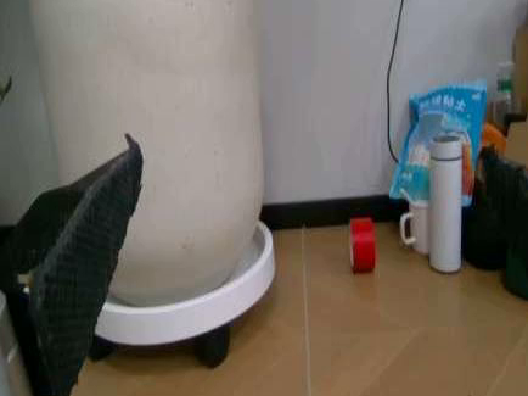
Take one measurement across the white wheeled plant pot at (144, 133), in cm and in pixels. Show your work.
Real span ~ 34.7 cm
Edge pixels: (54, 142), (259, 122)
Apparent span = sqrt((259 - 54)**2 + (142 - 122)**2) = 206 px
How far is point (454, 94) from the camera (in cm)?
99.1
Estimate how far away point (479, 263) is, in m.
0.863
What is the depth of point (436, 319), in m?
0.737
